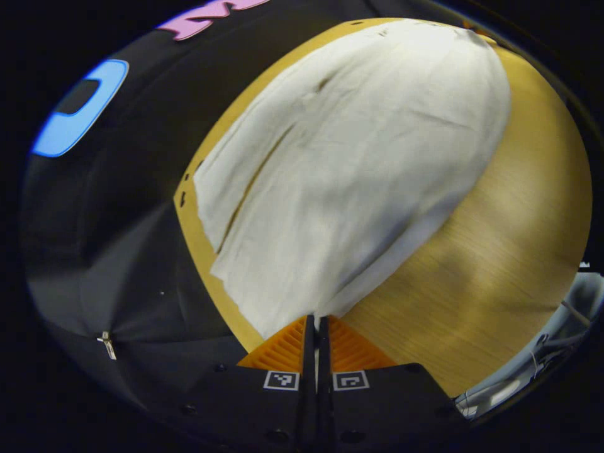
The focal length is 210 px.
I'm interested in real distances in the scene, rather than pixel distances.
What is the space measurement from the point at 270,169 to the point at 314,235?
0.13 metres

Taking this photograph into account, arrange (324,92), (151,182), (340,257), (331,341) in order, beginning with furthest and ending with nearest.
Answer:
1. (151,182)
2. (324,92)
3. (340,257)
4. (331,341)

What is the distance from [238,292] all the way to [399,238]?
198 millimetres

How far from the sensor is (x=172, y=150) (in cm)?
44.6

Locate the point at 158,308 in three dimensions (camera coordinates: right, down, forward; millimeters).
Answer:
(-447, 279, 453)

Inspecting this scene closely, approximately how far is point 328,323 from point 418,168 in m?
0.14

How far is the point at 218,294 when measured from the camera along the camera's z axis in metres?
0.27

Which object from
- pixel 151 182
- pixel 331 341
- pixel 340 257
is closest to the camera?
pixel 331 341

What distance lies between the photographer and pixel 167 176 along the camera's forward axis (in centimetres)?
49.3

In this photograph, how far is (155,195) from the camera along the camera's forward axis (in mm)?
489

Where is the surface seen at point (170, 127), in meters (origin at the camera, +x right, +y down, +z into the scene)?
(-0.358, -0.298, 0.389)

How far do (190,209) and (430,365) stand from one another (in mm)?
510

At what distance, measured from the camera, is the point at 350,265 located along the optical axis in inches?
5.85

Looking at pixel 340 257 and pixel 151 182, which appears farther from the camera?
pixel 151 182

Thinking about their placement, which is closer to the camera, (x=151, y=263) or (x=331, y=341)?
(x=331, y=341)

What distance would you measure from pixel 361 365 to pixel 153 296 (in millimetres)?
644

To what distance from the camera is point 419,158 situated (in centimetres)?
13.0

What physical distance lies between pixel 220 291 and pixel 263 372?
0.23 m

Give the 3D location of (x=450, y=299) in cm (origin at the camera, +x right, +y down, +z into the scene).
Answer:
(10.9, 6.1, 11.0)

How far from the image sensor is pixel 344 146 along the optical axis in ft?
0.60

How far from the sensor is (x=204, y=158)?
1.496 feet

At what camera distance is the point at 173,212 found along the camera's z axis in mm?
564

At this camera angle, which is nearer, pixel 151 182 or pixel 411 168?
pixel 411 168
